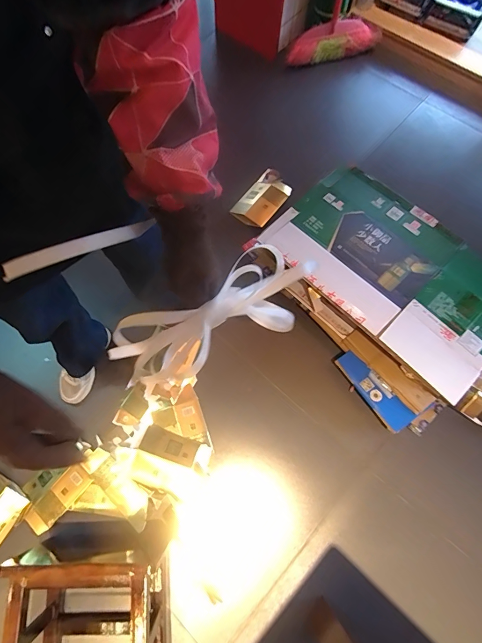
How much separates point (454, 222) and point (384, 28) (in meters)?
0.869

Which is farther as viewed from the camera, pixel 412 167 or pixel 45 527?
pixel 412 167

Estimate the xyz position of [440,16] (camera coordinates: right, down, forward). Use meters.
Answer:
(0.773, -1.207, 1.515)

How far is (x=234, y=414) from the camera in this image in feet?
3.578

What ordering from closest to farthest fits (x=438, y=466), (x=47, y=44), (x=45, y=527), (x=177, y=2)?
(x=177, y=2) < (x=47, y=44) < (x=45, y=527) < (x=438, y=466)

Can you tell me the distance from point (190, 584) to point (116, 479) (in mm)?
327

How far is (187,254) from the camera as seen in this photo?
0.426 meters

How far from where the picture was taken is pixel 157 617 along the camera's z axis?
0.904 meters

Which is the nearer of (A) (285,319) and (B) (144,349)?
(B) (144,349)

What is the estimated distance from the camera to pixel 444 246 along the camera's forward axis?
111.3 centimetres

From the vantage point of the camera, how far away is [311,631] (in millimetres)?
896

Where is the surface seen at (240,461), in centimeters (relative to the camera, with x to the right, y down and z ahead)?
(-1.0, 39.5, 105.6)

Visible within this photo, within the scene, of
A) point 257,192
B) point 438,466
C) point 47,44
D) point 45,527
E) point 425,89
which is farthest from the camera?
point 425,89

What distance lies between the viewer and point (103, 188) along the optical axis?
52.4cm

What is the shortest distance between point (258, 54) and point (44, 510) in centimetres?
188.9

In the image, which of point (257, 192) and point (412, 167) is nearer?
point (257, 192)

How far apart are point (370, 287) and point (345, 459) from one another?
1.598 ft

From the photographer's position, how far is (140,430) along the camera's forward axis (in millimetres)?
1006

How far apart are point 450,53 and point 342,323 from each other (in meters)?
1.283

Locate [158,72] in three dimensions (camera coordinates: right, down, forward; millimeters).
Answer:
(-73, -215, 307)

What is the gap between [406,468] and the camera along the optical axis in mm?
1074

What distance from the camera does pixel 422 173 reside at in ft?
5.334

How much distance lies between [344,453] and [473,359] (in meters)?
0.414
